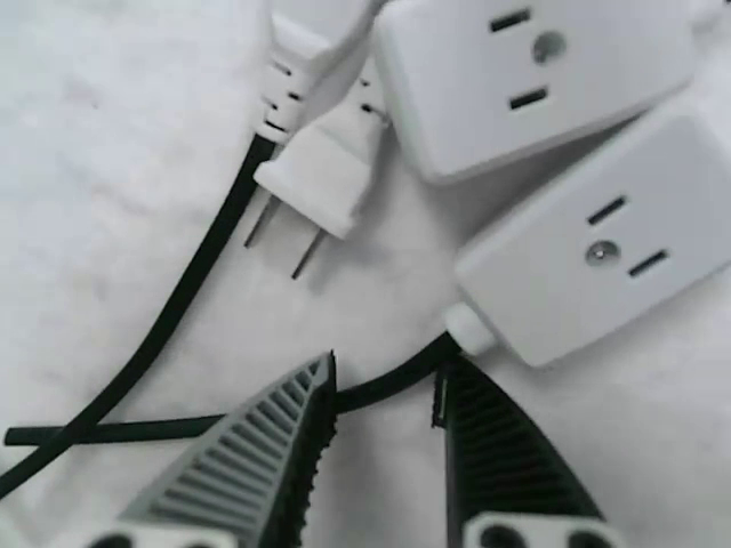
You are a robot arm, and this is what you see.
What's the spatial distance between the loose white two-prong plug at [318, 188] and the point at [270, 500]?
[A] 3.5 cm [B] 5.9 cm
B
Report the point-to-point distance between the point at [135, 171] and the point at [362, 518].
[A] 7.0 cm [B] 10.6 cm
B
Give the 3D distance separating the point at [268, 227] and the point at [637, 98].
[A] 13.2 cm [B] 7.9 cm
B
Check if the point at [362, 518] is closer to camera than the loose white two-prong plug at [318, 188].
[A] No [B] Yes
A
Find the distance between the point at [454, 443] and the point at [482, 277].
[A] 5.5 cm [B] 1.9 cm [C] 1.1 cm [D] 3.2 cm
D
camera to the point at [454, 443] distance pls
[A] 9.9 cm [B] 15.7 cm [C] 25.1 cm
A
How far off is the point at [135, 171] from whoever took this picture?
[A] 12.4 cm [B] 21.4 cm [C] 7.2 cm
A
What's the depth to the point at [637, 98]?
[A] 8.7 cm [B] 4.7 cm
A
